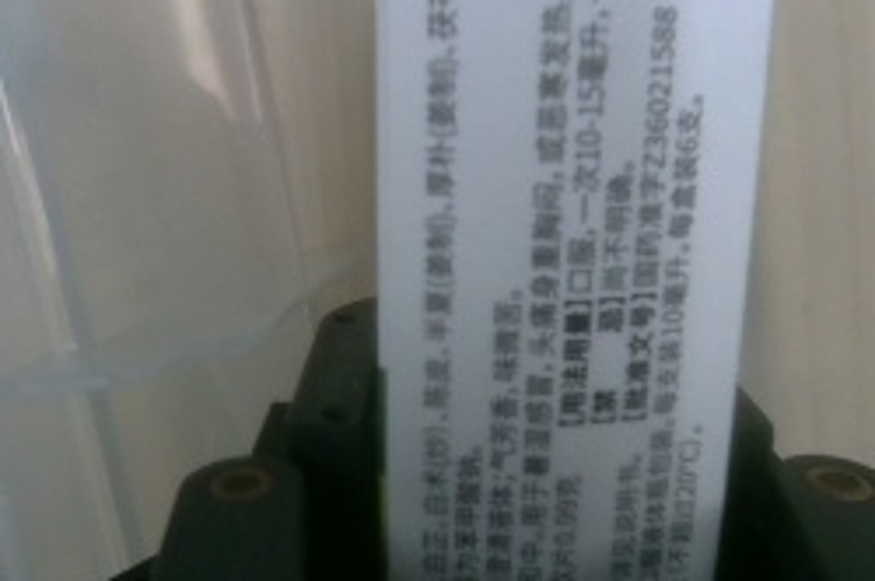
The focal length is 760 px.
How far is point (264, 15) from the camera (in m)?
0.150
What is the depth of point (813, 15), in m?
0.148
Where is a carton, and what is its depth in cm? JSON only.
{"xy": [568, 239], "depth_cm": 6.1}
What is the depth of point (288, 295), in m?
0.159
